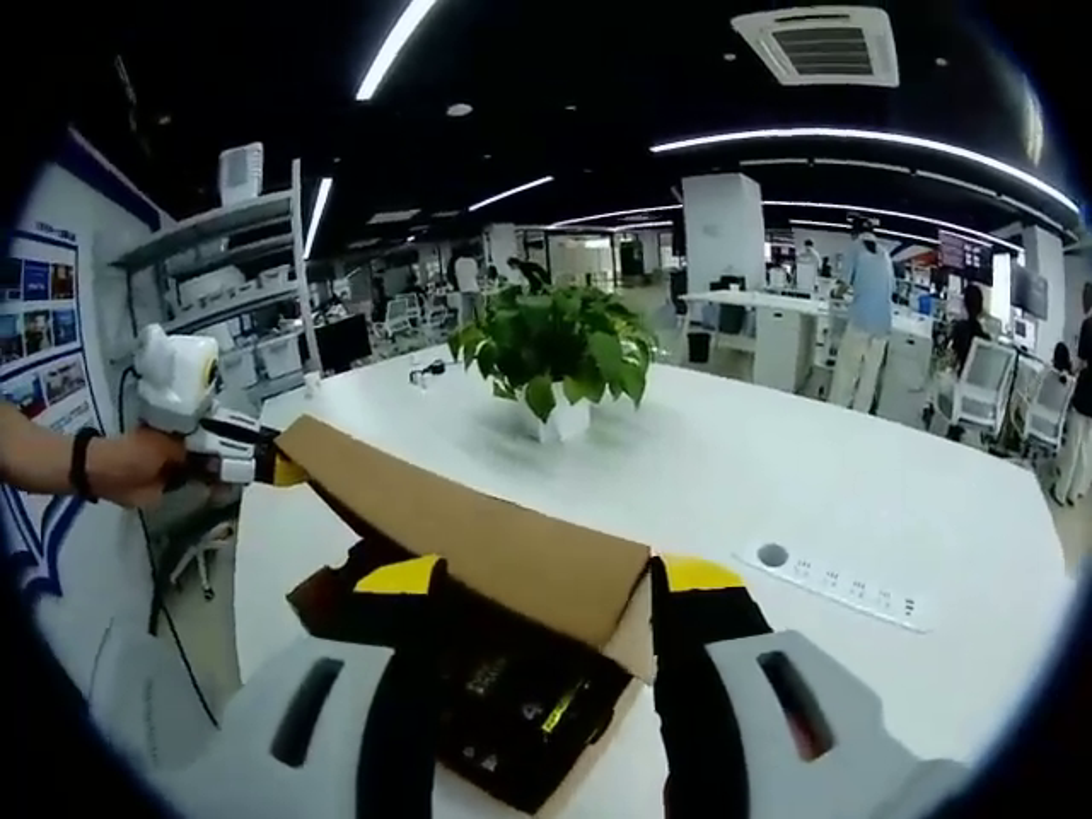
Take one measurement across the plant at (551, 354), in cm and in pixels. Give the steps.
Physical size ≈ 19.5 cm
Edges: (550, 413), (553, 289)
Size in the image = √((553 − 550)² + (413 − 289)²) = 124 px
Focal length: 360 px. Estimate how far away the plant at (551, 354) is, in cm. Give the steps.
Depth = focal length × physical size / size in the image = 360 × 19.5 / 124 = 56.6 cm
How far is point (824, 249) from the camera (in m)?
4.17
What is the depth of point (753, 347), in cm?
354.7
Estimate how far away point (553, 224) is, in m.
5.57
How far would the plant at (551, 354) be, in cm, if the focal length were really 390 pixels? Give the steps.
Depth = focal length × physical size / size in the image = 390 × 19.5 / 124 = 61.3 cm
